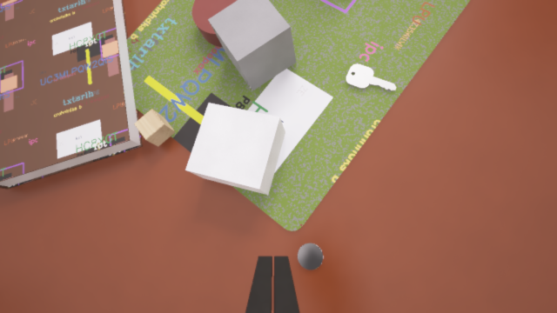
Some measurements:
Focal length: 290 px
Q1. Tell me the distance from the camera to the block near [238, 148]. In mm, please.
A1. 226 mm

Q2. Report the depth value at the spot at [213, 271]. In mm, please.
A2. 241 mm

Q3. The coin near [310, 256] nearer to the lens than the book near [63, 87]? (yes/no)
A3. yes

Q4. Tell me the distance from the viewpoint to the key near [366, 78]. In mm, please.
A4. 259 mm

